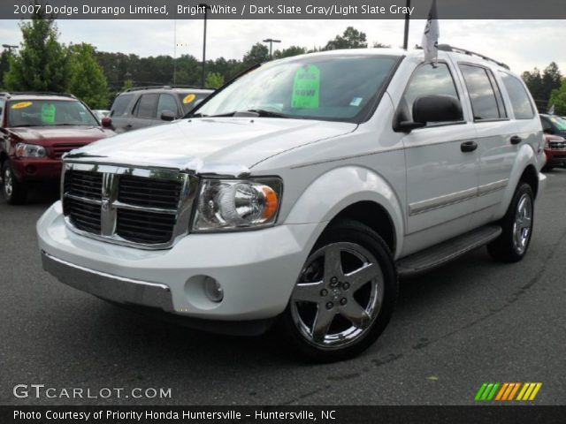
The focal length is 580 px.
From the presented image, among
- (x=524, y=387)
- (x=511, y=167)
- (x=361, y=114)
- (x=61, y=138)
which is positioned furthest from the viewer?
(x=61, y=138)

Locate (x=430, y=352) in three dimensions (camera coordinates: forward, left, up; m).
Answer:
(3.44, -0.88, -0.84)

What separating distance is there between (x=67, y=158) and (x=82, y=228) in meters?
0.47

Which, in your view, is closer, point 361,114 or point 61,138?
point 361,114

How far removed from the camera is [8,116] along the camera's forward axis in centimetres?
934

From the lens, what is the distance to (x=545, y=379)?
3.12m

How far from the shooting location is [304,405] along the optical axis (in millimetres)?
2789

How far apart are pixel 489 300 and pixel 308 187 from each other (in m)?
2.25

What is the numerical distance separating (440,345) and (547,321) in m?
1.01

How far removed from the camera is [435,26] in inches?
161

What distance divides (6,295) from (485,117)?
13.4 feet

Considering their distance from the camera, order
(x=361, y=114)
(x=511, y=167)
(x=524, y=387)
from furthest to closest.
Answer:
(x=511, y=167), (x=361, y=114), (x=524, y=387)

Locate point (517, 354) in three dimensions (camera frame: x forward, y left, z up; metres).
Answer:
(3.45, -1.40, -0.85)

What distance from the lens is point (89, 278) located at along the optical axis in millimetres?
3023

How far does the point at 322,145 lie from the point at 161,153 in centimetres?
86

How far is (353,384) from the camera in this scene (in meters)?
3.01

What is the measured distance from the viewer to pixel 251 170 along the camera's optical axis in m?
2.81

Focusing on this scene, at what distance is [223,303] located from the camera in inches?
108

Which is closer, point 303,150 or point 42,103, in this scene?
point 303,150

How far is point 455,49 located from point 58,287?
379cm

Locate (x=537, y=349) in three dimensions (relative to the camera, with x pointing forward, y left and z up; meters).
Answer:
(3.54, -1.55, -0.84)

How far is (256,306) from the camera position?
9.06 ft

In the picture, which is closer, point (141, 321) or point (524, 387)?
point (524, 387)
